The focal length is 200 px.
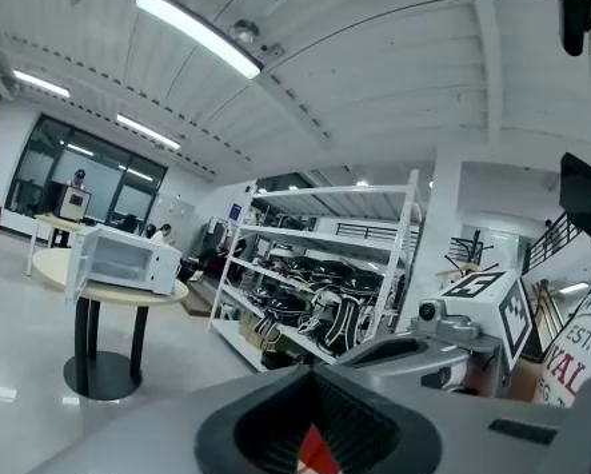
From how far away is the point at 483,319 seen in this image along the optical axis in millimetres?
119

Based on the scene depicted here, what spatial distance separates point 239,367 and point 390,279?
5.921 ft

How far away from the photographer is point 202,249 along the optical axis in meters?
5.437

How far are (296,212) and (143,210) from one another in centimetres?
443.5

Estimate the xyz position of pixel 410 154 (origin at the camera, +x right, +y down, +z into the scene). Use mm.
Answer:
(1416, -1090, 2285)

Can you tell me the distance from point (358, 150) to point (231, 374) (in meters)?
3.128

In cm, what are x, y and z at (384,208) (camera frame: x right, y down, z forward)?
(84.3, -28.4, 182.3)

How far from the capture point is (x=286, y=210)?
301.8 centimetres

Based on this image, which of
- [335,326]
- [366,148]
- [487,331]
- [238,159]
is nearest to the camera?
[487,331]

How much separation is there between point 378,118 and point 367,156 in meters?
0.581

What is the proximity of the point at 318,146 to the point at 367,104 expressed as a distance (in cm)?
89.8

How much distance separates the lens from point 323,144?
275.2 cm

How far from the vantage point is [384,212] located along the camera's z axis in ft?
6.245

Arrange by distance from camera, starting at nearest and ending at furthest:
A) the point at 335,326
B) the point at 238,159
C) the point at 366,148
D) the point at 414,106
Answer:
the point at 335,326 < the point at 414,106 < the point at 366,148 < the point at 238,159

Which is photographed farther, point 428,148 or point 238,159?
point 238,159

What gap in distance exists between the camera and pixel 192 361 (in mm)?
1681

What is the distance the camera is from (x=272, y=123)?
9.377 ft

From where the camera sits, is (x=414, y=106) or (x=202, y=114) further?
(x=202, y=114)

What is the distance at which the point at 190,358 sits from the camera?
1703mm

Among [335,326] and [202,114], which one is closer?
[335,326]

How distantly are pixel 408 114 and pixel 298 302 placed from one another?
2290mm

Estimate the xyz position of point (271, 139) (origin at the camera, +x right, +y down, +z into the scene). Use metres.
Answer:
(-0.408, -1.633, 3.285)

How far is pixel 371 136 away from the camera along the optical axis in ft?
8.015
